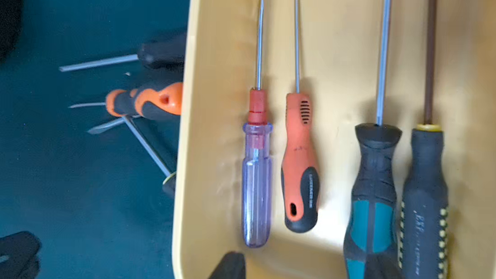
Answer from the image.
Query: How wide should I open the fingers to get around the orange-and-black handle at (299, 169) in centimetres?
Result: 2.3 cm
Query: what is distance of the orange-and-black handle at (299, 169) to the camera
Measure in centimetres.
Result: 19.9 cm
